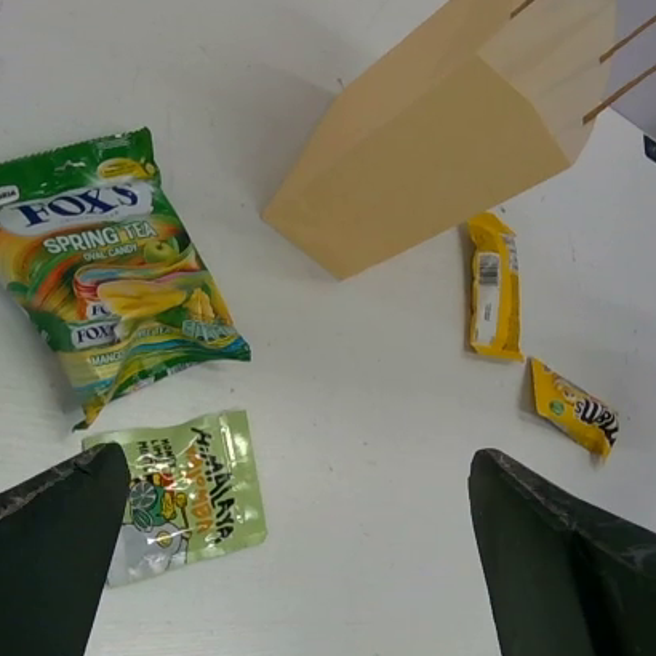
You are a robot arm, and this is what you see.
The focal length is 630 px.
For the next grasp on the big green packet, shift left or shift right?
=> left
Distance the end effector must still advance to come level with the big green packet?
=> 195 mm
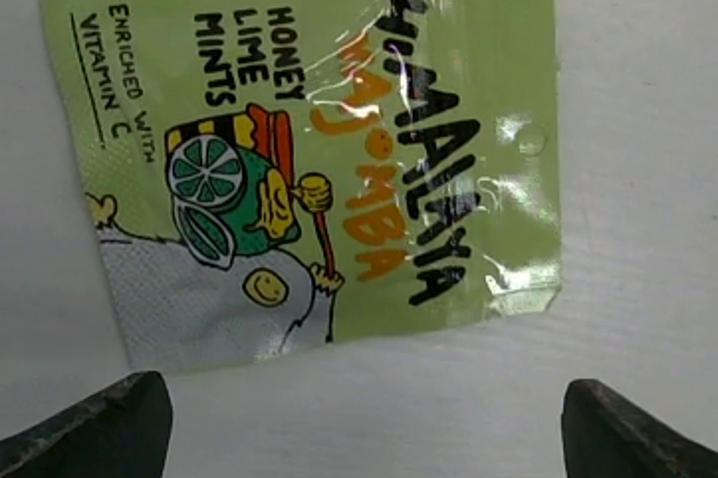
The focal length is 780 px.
For the next grasp on the green mint packet, shift left or shift right?
=> left
Distance the end effector must still advance to come level with the green mint packet?
=> 52 mm
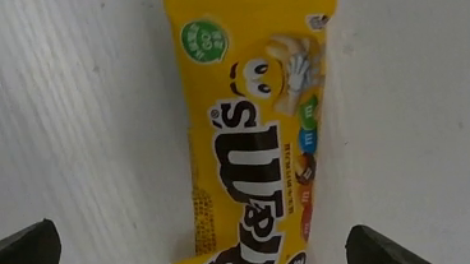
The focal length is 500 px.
For the next grasp on the yellow packet @ (256, 171), shift left or shift right?
=> right
Distance the end effector must still advance to come level with the yellow packet @ (256, 171)?
=> 33 mm
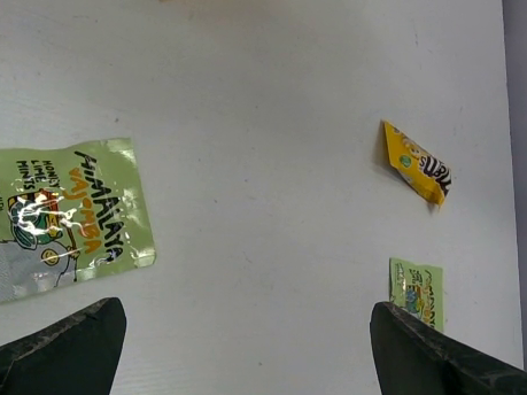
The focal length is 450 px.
For the next grasp on the loose green packet @ (53, 215), shift left or shift right?
=> left
Distance the end effector must still advance to come level with the loose green packet @ (53, 215)?
=> 114 mm
